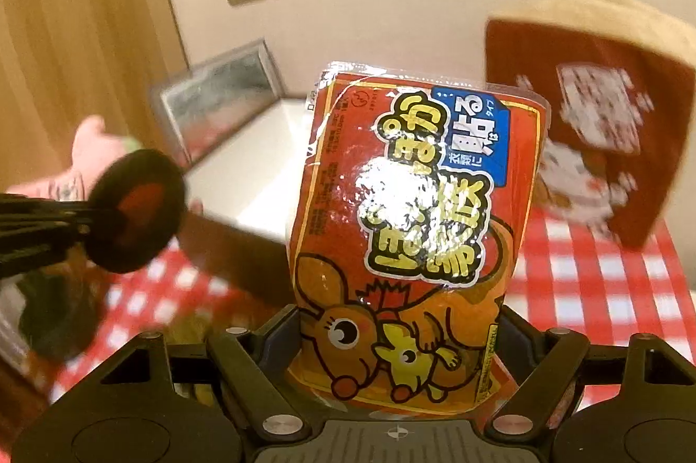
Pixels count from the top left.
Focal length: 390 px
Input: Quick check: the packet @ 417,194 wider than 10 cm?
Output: no
